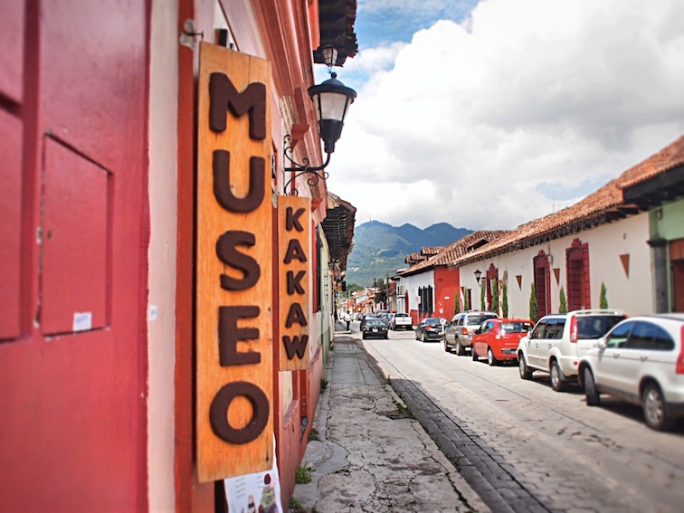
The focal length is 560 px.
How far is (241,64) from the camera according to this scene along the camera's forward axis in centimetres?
262

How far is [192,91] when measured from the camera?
255 centimetres

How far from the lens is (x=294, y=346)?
486 cm

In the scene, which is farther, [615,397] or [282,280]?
[282,280]

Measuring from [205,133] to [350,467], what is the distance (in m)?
5.00

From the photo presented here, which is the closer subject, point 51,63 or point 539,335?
point 51,63

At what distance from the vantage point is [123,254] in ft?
6.41

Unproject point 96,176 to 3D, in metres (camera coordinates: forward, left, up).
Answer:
(1.73, 0.76, 0.25)

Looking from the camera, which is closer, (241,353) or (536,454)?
(536,454)

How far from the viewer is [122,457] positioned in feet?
6.23

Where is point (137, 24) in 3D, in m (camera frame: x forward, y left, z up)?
(2.07, 0.75, 0.86)

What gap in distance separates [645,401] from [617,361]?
117 millimetres

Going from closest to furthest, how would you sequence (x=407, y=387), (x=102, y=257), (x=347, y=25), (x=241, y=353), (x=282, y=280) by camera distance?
1. (x=102, y=257)
2. (x=241, y=353)
3. (x=282, y=280)
4. (x=347, y=25)
5. (x=407, y=387)

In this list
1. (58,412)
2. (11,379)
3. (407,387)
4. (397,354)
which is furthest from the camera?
(397,354)

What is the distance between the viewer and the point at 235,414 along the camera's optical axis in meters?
2.54

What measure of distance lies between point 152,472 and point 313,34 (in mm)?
7685

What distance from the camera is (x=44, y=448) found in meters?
1.38

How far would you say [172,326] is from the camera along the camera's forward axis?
2492 mm

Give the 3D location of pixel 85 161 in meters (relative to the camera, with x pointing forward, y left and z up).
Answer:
(1.64, 0.75, 0.28)

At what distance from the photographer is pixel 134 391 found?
203 cm

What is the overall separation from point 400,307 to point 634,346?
50455 mm

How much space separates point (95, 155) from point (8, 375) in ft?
2.49

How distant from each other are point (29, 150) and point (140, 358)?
101 cm
